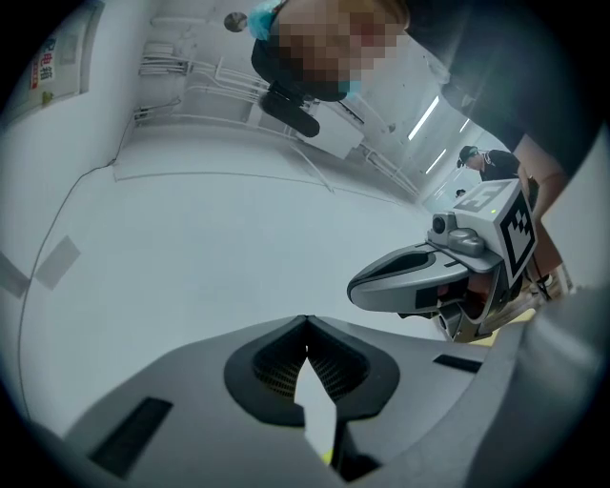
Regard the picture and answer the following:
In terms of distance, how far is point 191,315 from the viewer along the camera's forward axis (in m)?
0.335

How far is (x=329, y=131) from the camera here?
1.594m

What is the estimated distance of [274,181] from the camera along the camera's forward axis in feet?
3.308

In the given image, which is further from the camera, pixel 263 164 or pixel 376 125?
pixel 376 125

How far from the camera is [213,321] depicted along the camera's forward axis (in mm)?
357

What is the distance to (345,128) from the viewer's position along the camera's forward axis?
1.631m

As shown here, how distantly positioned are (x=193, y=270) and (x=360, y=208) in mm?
1498

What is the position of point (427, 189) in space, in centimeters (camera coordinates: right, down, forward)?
(509.3, -230.8, 470.8)

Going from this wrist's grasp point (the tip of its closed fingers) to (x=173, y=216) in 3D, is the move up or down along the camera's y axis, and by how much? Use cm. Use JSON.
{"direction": "up", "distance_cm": 17.3}

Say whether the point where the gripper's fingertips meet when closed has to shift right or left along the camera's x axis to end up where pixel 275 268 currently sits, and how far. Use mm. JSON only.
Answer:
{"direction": "left", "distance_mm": 127}

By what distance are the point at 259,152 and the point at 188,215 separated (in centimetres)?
105.7

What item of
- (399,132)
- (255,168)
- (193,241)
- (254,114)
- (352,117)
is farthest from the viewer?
(399,132)

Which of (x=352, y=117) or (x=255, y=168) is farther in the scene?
(x=352, y=117)

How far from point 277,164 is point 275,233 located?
0.885 metres

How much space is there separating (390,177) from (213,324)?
4.040m

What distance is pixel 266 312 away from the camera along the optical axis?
1.471 ft

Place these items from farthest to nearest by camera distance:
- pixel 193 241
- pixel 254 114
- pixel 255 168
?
pixel 254 114, pixel 255 168, pixel 193 241

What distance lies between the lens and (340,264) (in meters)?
0.760

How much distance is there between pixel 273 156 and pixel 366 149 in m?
1.859

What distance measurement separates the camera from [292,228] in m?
0.769

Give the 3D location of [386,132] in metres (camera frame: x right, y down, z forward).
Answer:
(1.784, -2.457, 2.438)

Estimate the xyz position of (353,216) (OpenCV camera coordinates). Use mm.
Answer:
(420, -243, 1215)

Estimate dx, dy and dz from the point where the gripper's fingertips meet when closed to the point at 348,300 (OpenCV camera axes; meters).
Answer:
(0.191, 0.208, 0.514)

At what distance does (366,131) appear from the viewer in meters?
2.271

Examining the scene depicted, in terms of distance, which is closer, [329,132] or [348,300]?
[348,300]

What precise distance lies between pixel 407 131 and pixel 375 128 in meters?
0.771

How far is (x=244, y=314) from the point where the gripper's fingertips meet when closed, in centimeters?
40.3
